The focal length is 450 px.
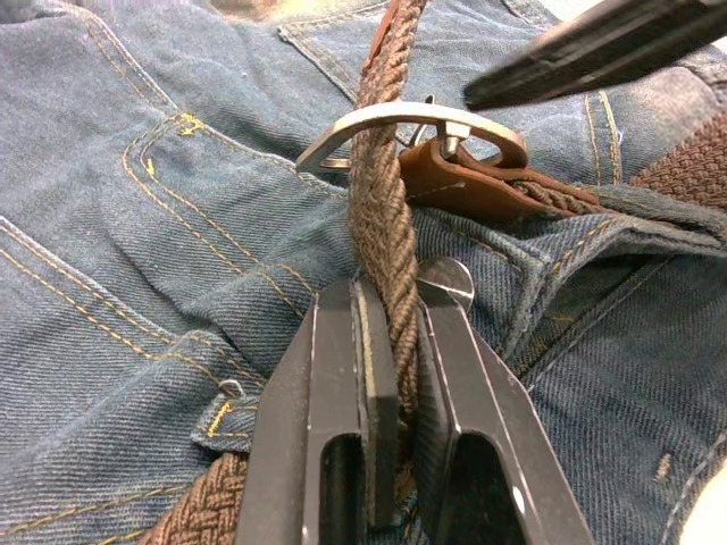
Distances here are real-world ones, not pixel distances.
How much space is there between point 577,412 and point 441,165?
0.223 ft

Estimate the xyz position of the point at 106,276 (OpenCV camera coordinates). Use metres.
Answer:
(-0.081, 0.002, 0.140)

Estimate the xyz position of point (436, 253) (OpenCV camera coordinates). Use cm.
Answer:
(1.8, -0.4, 10.9)

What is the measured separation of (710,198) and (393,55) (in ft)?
0.352

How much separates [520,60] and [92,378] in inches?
5.06

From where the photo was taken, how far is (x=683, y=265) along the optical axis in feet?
0.421

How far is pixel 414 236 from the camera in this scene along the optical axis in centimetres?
7.9

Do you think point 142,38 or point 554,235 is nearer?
point 554,235

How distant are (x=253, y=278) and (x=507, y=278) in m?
0.072

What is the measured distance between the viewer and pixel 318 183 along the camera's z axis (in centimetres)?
16.0

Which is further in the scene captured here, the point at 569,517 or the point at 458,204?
the point at 458,204

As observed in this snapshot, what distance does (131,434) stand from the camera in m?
0.101

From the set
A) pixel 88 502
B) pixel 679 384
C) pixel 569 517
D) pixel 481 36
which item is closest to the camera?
pixel 569 517

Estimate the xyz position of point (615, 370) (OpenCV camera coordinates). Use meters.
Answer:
(0.065, 0.025, 0.113)

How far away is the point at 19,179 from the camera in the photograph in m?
0.172

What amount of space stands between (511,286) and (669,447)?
0.183 ft

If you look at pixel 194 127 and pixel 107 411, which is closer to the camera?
pixel 107 411

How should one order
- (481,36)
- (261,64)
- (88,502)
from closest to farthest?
(88,502)
(261,64)
(481,36)

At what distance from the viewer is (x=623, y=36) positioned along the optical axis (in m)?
0.084

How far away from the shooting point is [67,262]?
5.70 inches

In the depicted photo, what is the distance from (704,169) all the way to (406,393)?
5.40 inches

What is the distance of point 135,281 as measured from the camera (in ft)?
0.453

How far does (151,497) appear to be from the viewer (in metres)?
0.091
